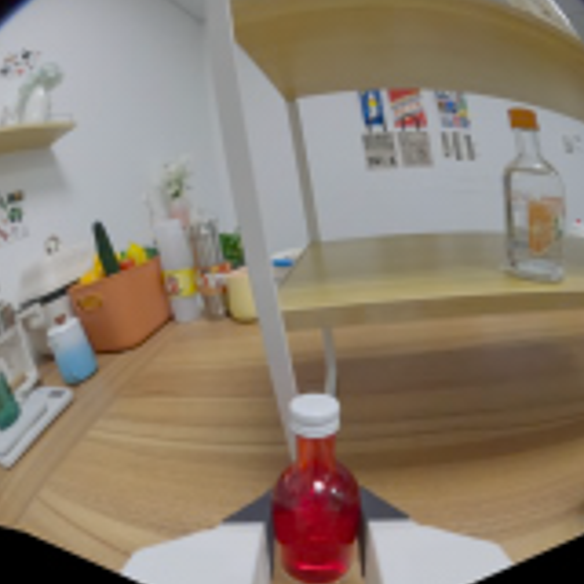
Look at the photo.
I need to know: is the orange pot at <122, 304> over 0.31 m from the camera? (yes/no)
yes

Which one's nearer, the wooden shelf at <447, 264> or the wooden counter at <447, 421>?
the wooden shelf

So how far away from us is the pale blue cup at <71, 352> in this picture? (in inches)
about 17.5 in

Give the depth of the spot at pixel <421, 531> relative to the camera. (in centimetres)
about 7.0 cm

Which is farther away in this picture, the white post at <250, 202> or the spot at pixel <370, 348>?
the spot at pixel <370, 348>

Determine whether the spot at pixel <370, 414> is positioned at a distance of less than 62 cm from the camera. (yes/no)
yes

